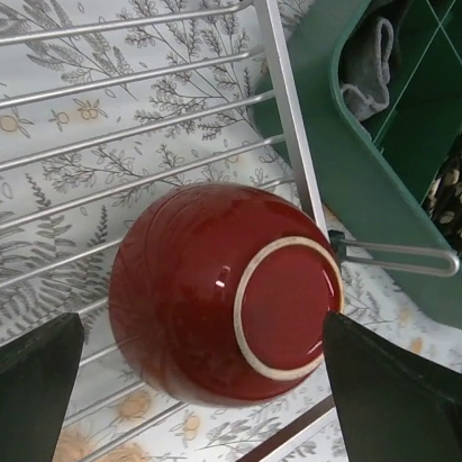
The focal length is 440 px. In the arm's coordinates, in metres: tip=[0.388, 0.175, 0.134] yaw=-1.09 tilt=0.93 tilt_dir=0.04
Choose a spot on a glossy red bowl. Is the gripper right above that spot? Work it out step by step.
Glossy red bowl: at (222, 305)
Going straight down, the gripper lands at: (175, 313)
Error right in the picture ~ 0.015 m
Error up in the picture ~ 0.003 m
Picture right, in the arm's axes = (cos(yaw), sin(yaw)) = (cos(-1.09), sin(-1.09)) = (0.462, -0.887)
Picture up, in the arm's axes = (-sin(yaw), cos(yaw)) = (0.887, 0.462)
Move = error right * picture right + error up * picture up = 0.015 * (0.462, -0.887) + 0.003 * (0.887, 0.462) = (0.010, -0.012) m
Goal = tip + move = (0.388, 0.175) + (0.010, -0.012) = (0.398, 0.163) m
Length of the move = sqrt(0.010**2 + (-0.012)**2) = 0.016 m
Lined up (within 0.02 m)? 0.016 < 0.02, so yes
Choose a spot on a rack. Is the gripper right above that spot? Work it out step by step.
Rack: at (299, 148)
Going straight down, the gripper lands at: (175, 313)
Error right in the picture ~ 0.086 m
Error up in the picture ~ 0.075 m
Picture right, in the arm's axes = (cos(yaw), sin(yaw)) = (cos(-1.09), sin(-1.09)) = (0.462, -0.887)
Picture up, in the arm's axes = (-sin(yaw), cos(yaw)) = (0.887, 0.462)
Move = error right * picture right + error up * picture up = 0.086 * (0.462, -0.887) + 0.075 * (0.887, 0.462) = (0.106, -0.042) m
Goal = tip + move = (0.388, 0.175) + (0.106, -0.042) = (0.494, 0.133) m
Length of the move = sqrt(0.106**2 + (-0.042)**2) = 0.114 m
Lined up (within 0.02 m)? 0.114 >= 0.02, so no
